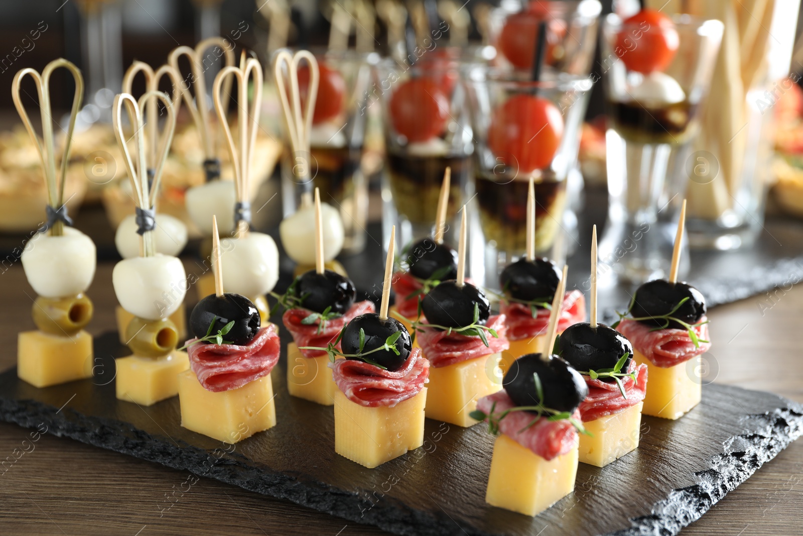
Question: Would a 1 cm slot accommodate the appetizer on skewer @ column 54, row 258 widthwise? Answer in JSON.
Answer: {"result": false}

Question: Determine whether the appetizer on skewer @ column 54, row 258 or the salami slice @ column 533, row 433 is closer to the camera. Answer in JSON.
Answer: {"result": "salami slice"}

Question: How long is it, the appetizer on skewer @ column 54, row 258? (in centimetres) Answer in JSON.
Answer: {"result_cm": 10.4}

